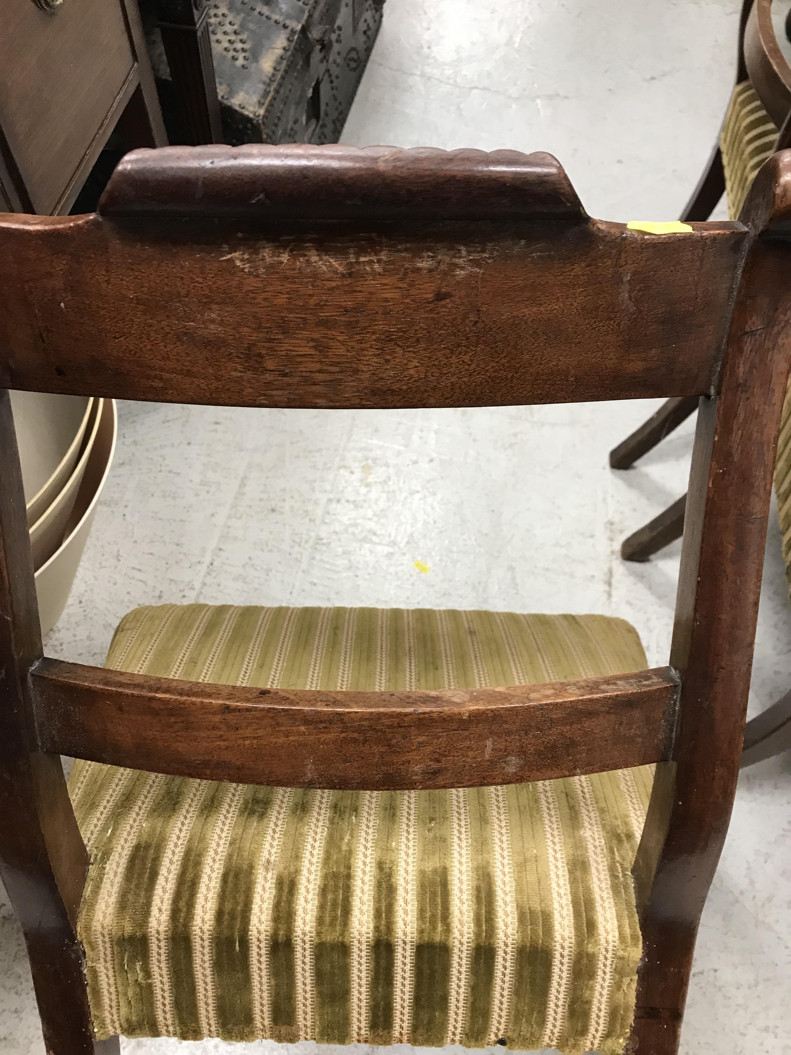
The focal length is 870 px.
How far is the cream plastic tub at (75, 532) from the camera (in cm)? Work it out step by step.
Opposite edges: (114, 401), (40, 624)
Actual span ≈ 29.3 cm
Apparent span = √((114 - 40)² + (624 - 401)²) = 235 px
Distance from the camera = focal length · actual span / apparent span = 870 · 29.3 / 235 = 108.5 cm
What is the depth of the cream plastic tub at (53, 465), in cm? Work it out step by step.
Opposite edges: (42, 393), (31, 526)
Actual span ≈ 17.7 cm
Apparent span = √((42 - 31)² + (526 - 393)²) = 133 px
Distance from the camera = focal length · actual span / apparent span = 870 · 17.7 / 133 = 115.8 cm
